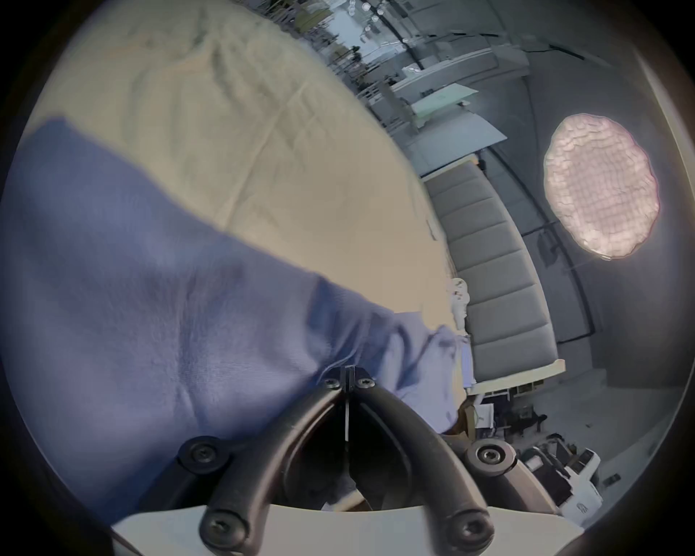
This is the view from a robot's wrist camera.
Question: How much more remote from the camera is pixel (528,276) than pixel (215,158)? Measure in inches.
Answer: 20.3 inches.

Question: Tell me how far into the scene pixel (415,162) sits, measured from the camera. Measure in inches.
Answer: 106.2 inches.

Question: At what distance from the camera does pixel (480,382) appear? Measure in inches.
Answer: 24.9 inches.

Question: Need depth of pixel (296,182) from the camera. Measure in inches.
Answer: 6.2 inches.

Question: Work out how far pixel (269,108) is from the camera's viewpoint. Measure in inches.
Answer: 6.0 inches.

